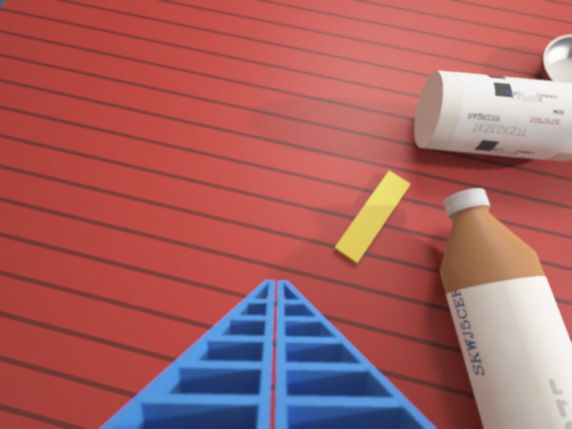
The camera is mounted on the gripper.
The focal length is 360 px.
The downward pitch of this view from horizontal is 69 degrees.
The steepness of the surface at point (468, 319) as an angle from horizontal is 71 degrees.
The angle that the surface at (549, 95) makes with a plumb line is 90 degrees.
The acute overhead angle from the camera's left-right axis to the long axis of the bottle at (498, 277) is 83 degrees.
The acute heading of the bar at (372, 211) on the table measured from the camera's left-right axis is 54 degrees.
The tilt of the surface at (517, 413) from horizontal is 47 degrees.
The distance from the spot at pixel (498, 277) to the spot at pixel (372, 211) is 106 millimetres.
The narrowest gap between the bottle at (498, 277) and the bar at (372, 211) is 34 millimetres.
